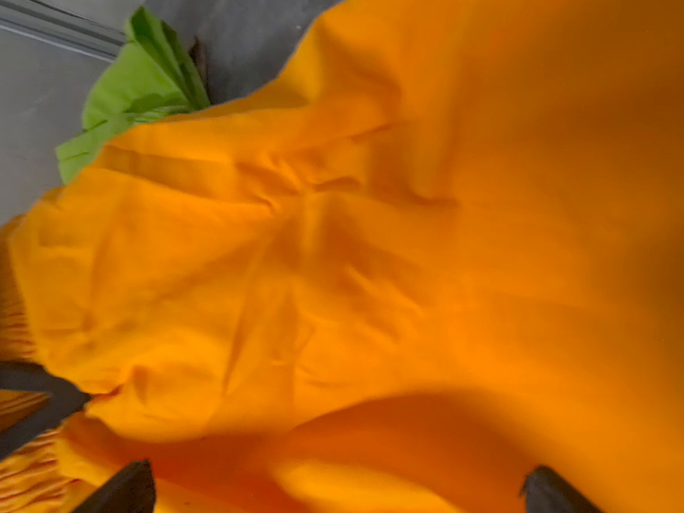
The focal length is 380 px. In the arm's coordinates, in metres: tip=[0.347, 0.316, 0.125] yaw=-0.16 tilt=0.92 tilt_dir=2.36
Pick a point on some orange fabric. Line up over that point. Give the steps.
Orange fabric: at (539, 233)
Where the gripper would land: (498, 397)
Error right in the image ≈ 0.015 m
Error up in the image ≈ 0.062 m
Image right, in the arm's axes = (cos(yaw), sin(yaw)) = (cos(-0.16), sin(-0.16)) = (0.987, -0.159)
Image up, in the arm's axes = (-sin(yaw), cos(yaw)) = (0.159, 0.987)
Move = error right · image right + error up · image up = 0.015 · (0.987, -0.159) + 0.062 · (0.159, 0.987) = (0.025, 0.059) m
New position = tip + move = (0.347, 0.316) + (0.025, 0.059) = (0.372, 0.375) m
Distance to move = √(0.025² + 0.059²) = 0.064 m
Lined up before moving (within 0.02 m)? 0.064 ≥ 0.02, so no
